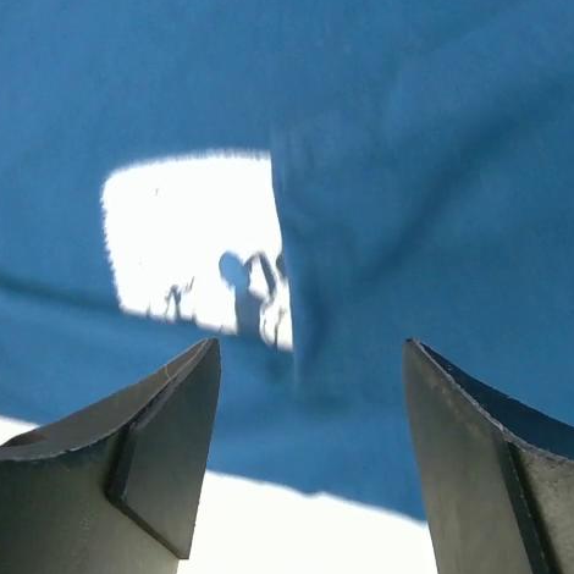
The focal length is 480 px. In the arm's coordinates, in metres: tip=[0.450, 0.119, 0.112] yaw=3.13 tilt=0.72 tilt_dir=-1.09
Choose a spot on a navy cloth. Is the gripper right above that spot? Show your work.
Navy cloth: at (481, 150)
Where the gripper would land: (383, 286)
Offset right in the picture ≈ 0.040 m
Offset up in the picture ≈ 0.062 m
Picture right, in the arm's axes = (cos(yaw), sin(yaw)) = (cos(3.13), sin(3.13)) = (-1.000, 0.012)
Picture up, in the arm's axes = (-sin(yaw), cos(yaw)) = (-0.012, -1.000)
Move = offset right × picture right + offset up × picture up = 0.040 × (-1.000, 0.012) + 0.062 × (-0.012, -1.000) = (-0.041, -0.062) m
New position = tip + move = (0.450, 0.119) + (-0.041, -0.062) = (0.409, 0.057) m
Distance to move = √((-0.041)² + (-0.062)²) = 0.074 m
Lined up (within 0.02 m)? 0.074 ≥ 0.02, so no
